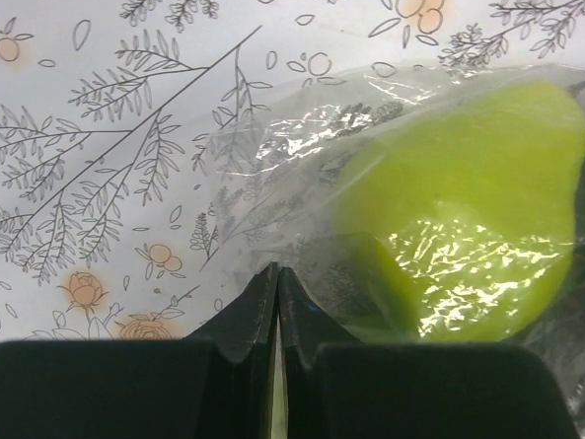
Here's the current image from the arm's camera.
From the camera's point of view, is pixel (180, 103) or pixel (259, 265) farther away? Reply in plain English.
For pixel (259, 265) versus pixel (180, 103), the deeper object is pixel (259, 265).

Tell me the distance between pixel (163, 58) and the light green fruit seen at (467, 223). (Unit: millimetres) Reply in plain English.
The segment joining pixel (163, 58) and the light green fruit seen at (467, 223) has a length of 121mm.

The light green fruit seen at (467, 223) or pixel (163, 58), which one's closer? Reply in plain English.
Comparing how far pixel (163, 58) and the light green fruit seen at (467, 223) are from the camera, the nearer is the light green fruit seen at (467, 223).

Between pixel (156, 141) and pixel (215, 192), how far is it in millimetres? Reply in plain English.
The actual distance between pixel (215, 192) and pixel (156, 141) is close to 32mm.

What depth does the camera see pixel (156, 141) at in millimetres? Reply in plain English.
The estimated depth of pixel (156, 141) from the camera is 156mm.

Tell me the distance between the camera and pixel (215, 192). (Unit: millimetres) Reply in plain English.
The z-distance from the camera to pixel (215, 192) is 165mm.

From the viewpoint of this shot, is pixel (177, 191) under 300mm away? Write 1 for yes and 0 for no.
1

